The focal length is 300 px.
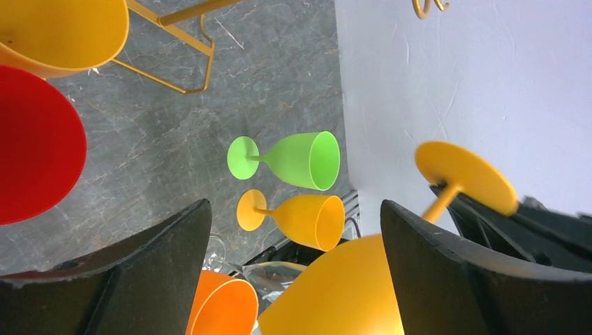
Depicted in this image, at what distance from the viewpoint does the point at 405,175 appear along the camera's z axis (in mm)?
806

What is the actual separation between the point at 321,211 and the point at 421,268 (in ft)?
1.20

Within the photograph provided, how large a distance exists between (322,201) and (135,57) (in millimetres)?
307

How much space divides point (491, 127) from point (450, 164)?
0.56m

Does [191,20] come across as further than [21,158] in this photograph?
Yes

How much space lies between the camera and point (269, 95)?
1.876 ft

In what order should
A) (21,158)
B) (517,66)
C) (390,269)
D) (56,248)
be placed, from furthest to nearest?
(517,66)
(56,248)
(21,158)
(390,269)

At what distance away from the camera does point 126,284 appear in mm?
75

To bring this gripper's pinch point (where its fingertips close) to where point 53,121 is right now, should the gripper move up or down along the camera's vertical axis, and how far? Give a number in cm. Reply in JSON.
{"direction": "up", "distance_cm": 4.8}

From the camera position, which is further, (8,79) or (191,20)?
(191,20)

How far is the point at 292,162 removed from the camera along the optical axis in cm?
41.6

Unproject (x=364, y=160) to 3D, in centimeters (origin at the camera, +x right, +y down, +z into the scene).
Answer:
(18.0, -2.4, 86.0)

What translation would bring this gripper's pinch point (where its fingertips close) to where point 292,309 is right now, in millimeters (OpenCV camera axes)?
(-3, 62, 21)

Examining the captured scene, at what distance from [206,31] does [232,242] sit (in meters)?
0.34

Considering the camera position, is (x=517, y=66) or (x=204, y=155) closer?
(x=204, y=155)

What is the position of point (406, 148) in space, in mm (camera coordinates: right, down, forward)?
(276, -53, 785)

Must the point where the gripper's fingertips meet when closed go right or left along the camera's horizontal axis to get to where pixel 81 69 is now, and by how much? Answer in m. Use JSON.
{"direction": "left", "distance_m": 0.134}

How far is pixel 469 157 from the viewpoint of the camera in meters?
0.20

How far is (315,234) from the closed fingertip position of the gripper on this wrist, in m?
0.28

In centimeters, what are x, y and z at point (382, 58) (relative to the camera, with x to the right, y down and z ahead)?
(20.8, -27.8, 76.3)

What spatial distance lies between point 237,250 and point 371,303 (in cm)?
39.5

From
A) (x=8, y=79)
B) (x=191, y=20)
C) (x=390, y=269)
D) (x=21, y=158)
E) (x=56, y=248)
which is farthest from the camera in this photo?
(x=191, y=20)

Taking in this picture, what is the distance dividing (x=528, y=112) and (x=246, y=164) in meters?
0.59

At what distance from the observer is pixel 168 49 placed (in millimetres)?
404

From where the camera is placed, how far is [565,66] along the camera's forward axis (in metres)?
0.58

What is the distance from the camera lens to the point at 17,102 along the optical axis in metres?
0.18

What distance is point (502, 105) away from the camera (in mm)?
647
